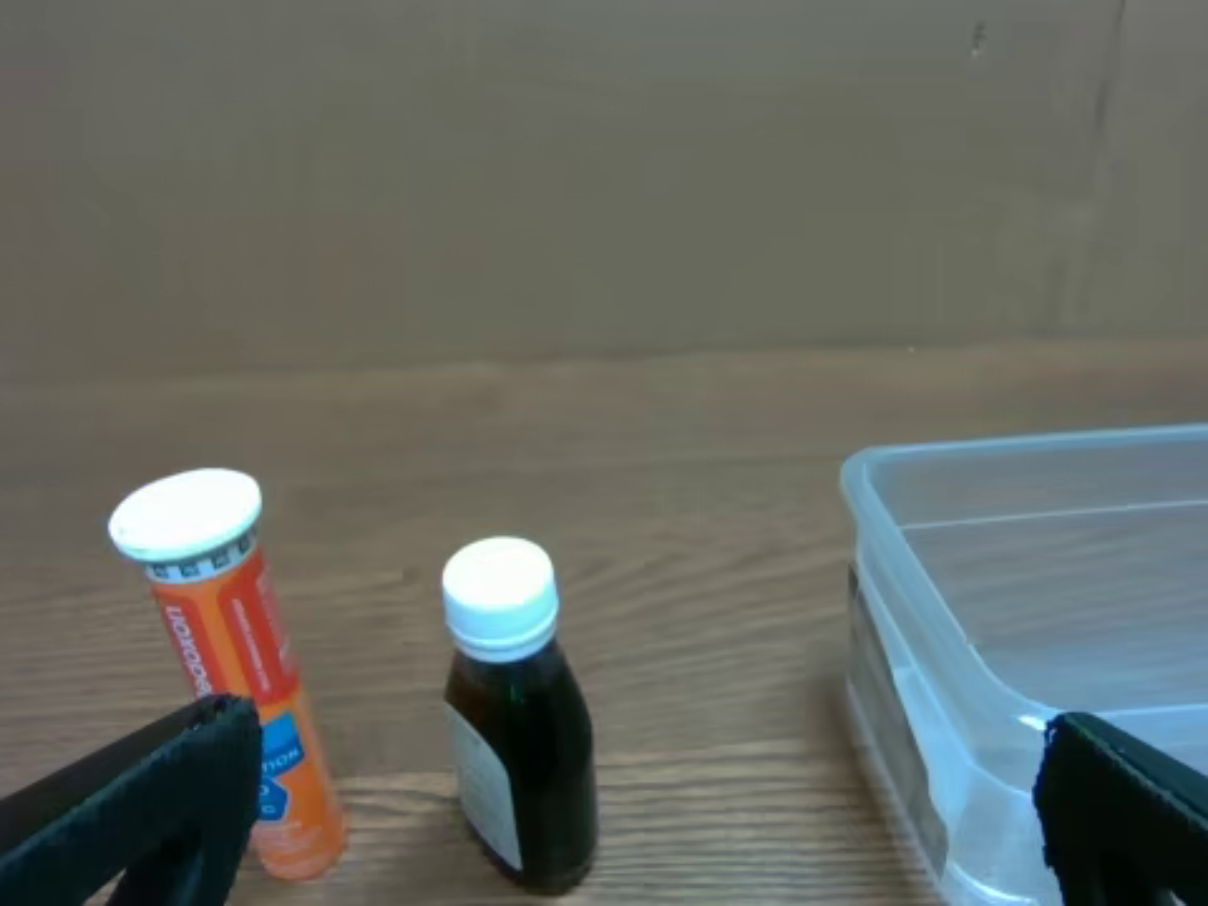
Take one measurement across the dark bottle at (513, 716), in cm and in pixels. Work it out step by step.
Real span ≈ 3.9 cm
Opposite edges: (452, 725), (586, 707)
Apparent span = √((586 − 452)² + (725 − 707)²) = 135 px
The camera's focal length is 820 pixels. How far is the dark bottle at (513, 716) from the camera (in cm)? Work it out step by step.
Depth = focal length × real span ÷ apparent span = 820 × 3.9 ÷ 135 = 23.7 cm
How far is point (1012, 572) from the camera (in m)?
0.33
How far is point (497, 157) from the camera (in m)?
0.54
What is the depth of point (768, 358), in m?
0.61
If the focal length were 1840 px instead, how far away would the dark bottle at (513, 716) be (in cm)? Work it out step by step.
Depth = focal length × real span ÷ apparent span = 1840 × 3.9 ÷ 135 = 53.2 cm
